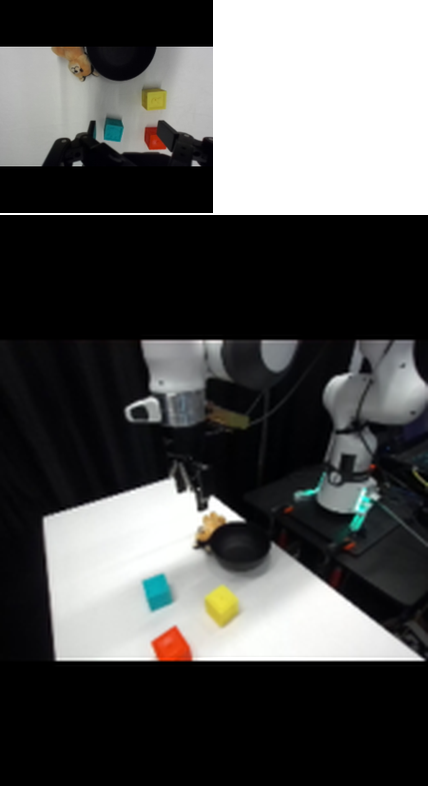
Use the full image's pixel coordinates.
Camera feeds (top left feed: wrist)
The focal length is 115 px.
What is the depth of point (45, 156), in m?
0.46
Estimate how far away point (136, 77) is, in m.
0.37
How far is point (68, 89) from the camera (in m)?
0.38
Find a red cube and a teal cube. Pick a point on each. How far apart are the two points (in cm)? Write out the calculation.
Red cube: pixel (154, 138), depth ≈ 37.3 cm
Teal cube: pixel (113, 128), depth ≈ 36.9 cm
Gap in the image plane ≈ 13.6 cm
Depth gap = 37.3 - 36.9 = 0.4 cm
Straight-line distance = √(gap in the image plane² + depth gap²) = √(13.6² + 0.4²) = 13.6 cm
